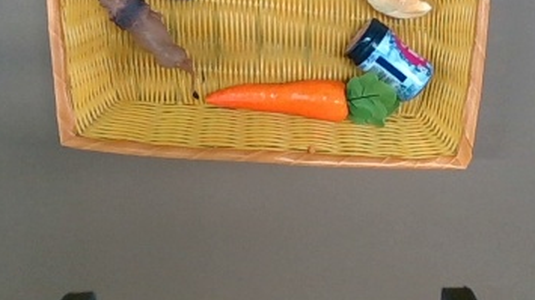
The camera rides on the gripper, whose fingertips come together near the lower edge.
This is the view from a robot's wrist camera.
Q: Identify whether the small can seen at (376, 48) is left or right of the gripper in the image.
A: Right
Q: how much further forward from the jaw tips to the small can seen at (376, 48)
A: Roughly 397 mm
